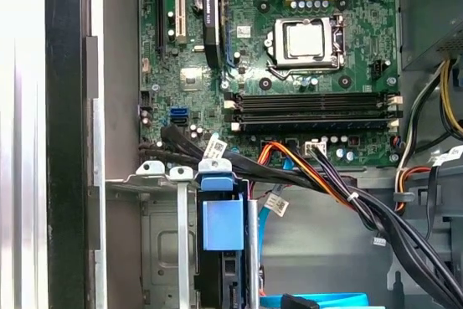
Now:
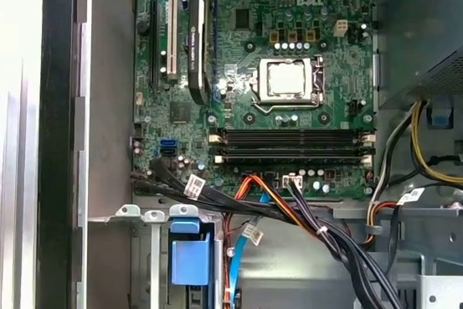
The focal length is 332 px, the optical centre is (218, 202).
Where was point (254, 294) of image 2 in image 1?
[276, 272]
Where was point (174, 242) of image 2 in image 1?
[204, 202]
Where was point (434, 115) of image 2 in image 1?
[460, 76]
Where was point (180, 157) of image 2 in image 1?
[192, 127]
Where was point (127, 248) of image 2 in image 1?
[137, 227]
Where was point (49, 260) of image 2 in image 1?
[63, 224]
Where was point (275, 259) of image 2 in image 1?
[295, 235]
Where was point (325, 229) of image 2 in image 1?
[356, 195]
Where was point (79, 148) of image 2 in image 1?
[93, 96]
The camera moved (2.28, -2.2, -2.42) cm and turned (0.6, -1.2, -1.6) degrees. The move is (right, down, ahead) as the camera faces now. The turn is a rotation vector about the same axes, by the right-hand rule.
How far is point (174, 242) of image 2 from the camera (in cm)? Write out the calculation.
In image 1: (204, 202)
Lens distortion: small
Without the rotation = (204, 202) rotated by (-0.6, 1.2, 1.6) degrees = (211, 205)
Disparity in x = 211 - 174 = 37 px
Pixels from centre = 211 - 218 = -7 px
Depth = (focal length × move right - pixels from centre × move ahead) / disparity = (332 × 2.28 - (-7) × (-2.42)) / 37 = (756.96 - 16.94) / 37 = 740.02 / 37 = 20.0 cm
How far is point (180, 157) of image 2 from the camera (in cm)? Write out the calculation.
In image 1: (192, 127)
Lens distortion: small
Without the rotation = (192, 127) rotated by (-0.6, 1.2, 1.6) degrees = (201, 130)
Disparity in y = 130 - 157 = -27 px
Pixels from centre = 130 - 202 = -72 px
Depth = (focal length × move down - pixels from centre × move ahead) / disparity = (332 × (-2.2) - (-72) × (-2.42)) / (-27) = (-730.4 - 174.24) / (-27) = -904.64 / (-27) = 33.5 cm
